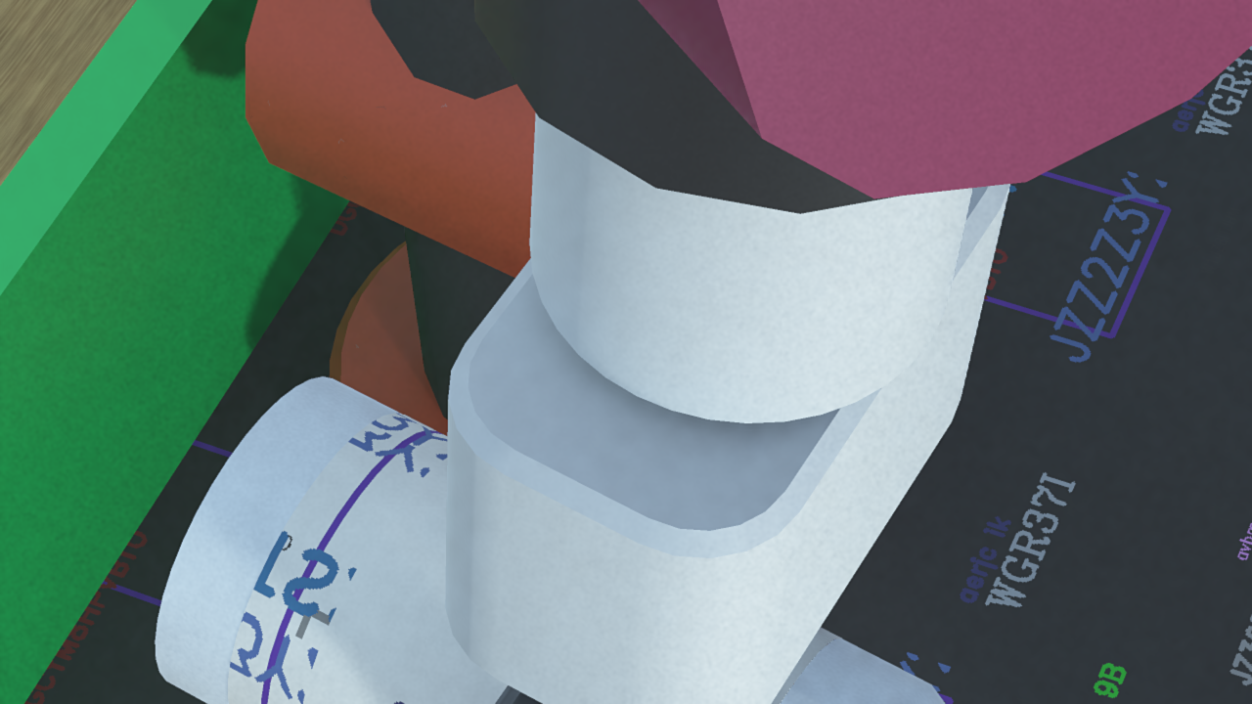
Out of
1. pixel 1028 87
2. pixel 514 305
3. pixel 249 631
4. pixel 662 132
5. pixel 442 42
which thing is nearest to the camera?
pixel 1028 87

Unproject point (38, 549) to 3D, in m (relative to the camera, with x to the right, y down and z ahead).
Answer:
(-0.167, 0.056, 0.925)

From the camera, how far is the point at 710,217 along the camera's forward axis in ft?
1.296

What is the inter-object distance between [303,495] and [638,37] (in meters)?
0.204

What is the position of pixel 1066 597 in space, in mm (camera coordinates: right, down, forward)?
(129, 72, 955)

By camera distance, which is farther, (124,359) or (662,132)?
(124,359)

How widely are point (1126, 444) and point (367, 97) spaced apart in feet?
0.916

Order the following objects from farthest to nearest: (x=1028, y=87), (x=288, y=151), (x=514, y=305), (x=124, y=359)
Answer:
(x=124, y=359) > (x=288, y=151) > (x=514, y=305) > (x=1028, y=87)

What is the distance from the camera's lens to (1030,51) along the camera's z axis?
0.332 m

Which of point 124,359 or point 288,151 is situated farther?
point 124,359

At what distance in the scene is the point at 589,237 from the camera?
0.412 metres

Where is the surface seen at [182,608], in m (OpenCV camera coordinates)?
(-0.075, 0.044, 0.553)

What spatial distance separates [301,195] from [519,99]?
0.710ft

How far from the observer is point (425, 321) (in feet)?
3.072

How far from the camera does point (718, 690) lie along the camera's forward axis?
0.451m

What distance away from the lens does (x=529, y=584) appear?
445 millimetres

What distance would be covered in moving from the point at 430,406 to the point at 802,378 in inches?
21.64

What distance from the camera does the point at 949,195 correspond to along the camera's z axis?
0.407 m

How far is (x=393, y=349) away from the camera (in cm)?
97.9

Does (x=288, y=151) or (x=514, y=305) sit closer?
(x=514, y=305)

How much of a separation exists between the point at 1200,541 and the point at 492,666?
1.748 ft

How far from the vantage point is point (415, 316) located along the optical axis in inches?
38.85

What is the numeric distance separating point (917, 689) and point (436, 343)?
1.348 ft
